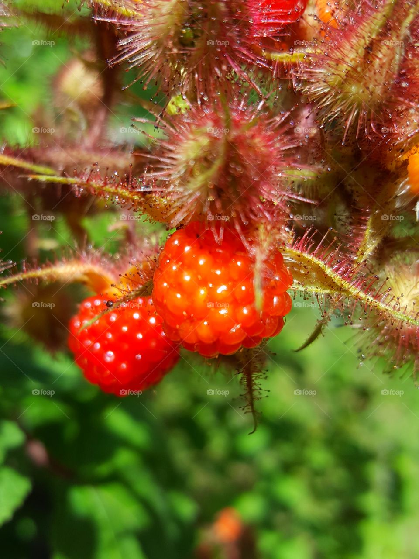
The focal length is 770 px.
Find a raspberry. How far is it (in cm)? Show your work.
Location: (217, 292)
Edges: (160, 262), (282, 326)
Size in pixels = sqrt((282 - 160)**2 + (326 - 262)**2) = 138 px
Physical size ~ 1.3 cm
Depth = focal length * physical size / size in pixels = 770 * 1.3 / 138 = 7.3 cm
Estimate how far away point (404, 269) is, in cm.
8.3
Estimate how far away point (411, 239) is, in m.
0.082
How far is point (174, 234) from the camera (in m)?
0.074
